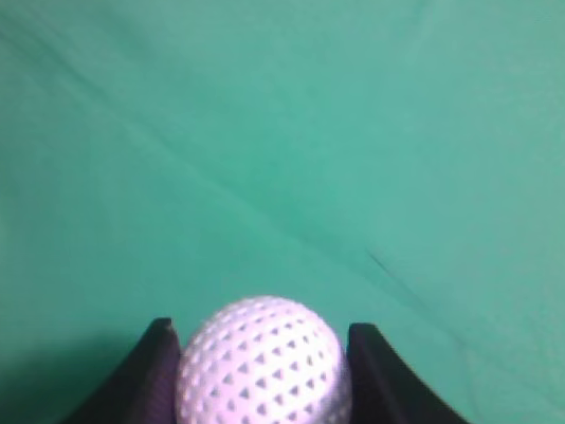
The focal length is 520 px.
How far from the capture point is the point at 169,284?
0.270m

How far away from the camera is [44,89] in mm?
311

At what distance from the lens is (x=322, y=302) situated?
25.1 centimetres

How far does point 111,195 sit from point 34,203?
49mm

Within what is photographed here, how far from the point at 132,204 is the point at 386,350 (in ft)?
0.688

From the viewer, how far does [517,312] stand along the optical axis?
23.2 cm

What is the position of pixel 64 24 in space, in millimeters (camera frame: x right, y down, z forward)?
(-134, -115, 316)

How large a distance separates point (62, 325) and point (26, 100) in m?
0.138

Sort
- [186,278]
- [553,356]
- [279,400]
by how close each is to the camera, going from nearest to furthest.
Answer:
[279,400]
[553,356]
[186,278]

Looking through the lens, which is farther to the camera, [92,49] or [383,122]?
[92,49]

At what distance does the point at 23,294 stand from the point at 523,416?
0.839 feet

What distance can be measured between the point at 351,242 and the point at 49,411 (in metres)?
0.181

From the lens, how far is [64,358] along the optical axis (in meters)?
0.275

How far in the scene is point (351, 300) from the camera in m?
0.248

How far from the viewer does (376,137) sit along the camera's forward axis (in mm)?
260

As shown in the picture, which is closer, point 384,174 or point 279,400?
point 279,400

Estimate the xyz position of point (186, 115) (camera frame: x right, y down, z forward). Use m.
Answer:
(-0.053, -0.053, 0.286)

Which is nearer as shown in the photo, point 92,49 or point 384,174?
point 384,174

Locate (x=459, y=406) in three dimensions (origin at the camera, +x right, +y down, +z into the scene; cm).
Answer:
(7.7, 8.4, 23.0)

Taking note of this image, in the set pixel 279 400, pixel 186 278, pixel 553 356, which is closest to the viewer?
pixel 279 400

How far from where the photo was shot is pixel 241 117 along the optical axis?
0.913 ft

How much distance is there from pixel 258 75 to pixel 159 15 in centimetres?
7.5

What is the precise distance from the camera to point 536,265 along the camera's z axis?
0.234 meters
